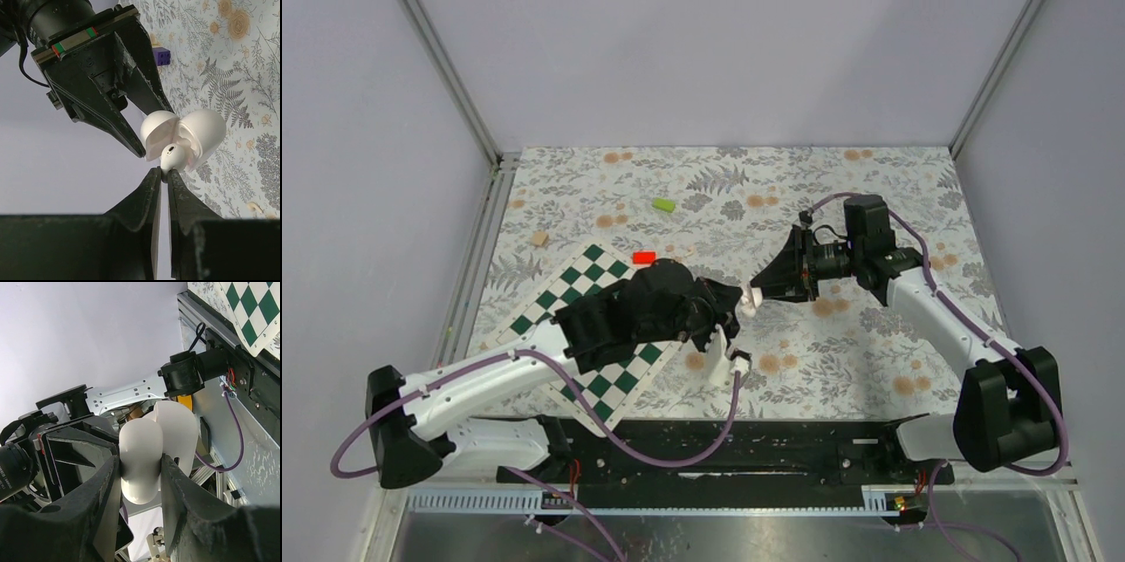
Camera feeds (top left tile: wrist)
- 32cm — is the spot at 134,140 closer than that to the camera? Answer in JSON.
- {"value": true}
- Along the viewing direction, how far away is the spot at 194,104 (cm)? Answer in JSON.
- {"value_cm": 53.5}
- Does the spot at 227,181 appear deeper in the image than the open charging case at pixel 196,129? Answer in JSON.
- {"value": true}
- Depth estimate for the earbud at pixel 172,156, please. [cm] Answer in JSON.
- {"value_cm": 13.6}
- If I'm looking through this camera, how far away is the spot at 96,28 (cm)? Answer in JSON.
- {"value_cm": 17.6}
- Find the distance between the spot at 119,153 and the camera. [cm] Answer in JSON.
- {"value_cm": 75.1}
